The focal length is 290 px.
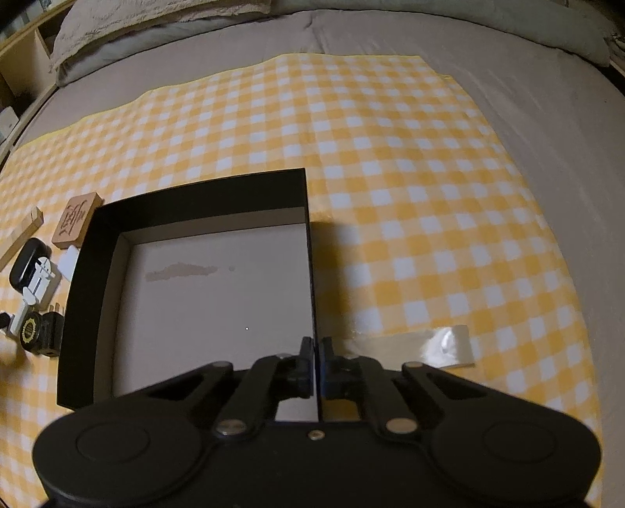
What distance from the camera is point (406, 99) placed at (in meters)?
0.35

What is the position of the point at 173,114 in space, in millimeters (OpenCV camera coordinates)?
(-227, -244, 365)

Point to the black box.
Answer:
(306,273)

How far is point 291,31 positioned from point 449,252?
594mm

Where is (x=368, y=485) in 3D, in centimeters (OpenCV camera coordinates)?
(0.9, 3.7, 4.0)

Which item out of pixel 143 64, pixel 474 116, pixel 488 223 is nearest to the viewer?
pixel 488 223

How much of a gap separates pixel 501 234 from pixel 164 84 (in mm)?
609

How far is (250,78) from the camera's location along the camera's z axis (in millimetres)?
379

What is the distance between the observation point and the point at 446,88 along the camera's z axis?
361 mm

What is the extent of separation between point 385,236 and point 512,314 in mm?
137

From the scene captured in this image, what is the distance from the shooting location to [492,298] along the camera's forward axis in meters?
0.22

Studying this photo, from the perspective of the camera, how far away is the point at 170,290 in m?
0.24

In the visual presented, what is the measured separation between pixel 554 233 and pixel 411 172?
18.4cm

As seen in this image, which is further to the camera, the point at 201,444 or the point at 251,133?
the point at 251,133

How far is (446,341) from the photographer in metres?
0.20

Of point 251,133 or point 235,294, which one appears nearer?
point 235,294

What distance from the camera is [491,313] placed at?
217mm

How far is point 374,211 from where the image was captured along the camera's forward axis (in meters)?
0.27
